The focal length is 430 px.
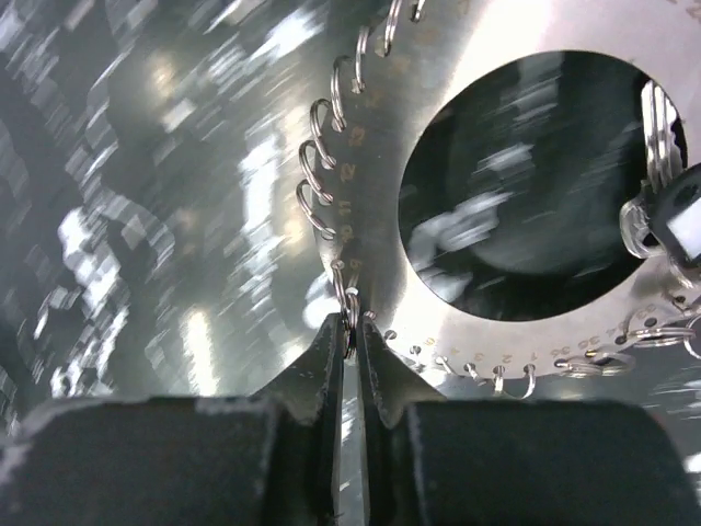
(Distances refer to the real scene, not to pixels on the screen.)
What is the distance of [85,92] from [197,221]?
66mm

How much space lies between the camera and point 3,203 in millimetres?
210

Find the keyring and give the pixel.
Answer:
(378,164)

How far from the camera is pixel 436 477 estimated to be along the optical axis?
31 mm

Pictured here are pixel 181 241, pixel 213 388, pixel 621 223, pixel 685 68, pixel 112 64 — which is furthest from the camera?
pixel 213 388

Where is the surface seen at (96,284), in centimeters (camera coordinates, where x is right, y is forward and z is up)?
(-13.4, 22.1, -0.9)

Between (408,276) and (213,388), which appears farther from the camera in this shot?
(213,388)

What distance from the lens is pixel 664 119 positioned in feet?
0.408

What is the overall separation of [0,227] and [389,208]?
0.670 ft

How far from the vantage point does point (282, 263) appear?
7.34 inches

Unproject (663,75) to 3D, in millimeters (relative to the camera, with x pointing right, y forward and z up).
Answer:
(87, 120, 55)

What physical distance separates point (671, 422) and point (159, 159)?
0.240m

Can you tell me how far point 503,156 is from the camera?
0.144 meters

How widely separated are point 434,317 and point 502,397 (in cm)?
5.1

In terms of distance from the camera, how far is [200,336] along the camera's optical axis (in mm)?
221

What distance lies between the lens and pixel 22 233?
217 mm

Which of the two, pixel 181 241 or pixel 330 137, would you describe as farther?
pixel 181 241

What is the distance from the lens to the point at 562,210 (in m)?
0.148
